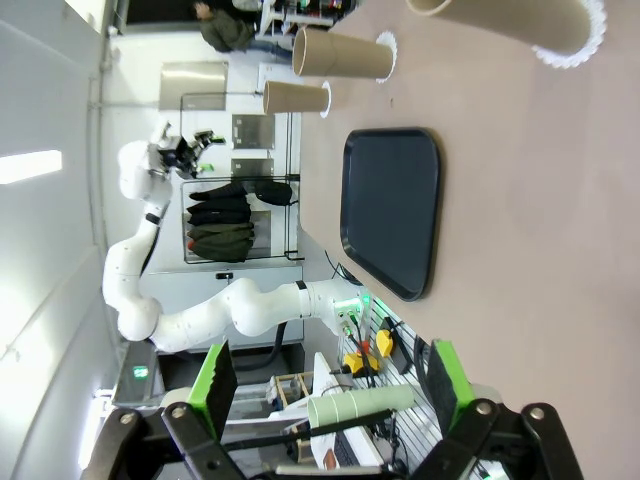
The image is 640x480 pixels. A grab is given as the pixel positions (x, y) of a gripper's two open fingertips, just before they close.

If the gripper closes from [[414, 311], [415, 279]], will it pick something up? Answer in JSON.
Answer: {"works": true}

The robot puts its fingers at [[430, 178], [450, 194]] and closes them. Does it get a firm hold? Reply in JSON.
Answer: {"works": false, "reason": "off_balance"}

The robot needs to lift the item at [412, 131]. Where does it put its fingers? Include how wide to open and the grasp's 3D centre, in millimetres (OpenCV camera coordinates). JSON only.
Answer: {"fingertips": [[429, 200], [449, 198]], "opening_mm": 46, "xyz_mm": [158, -74, 470]}

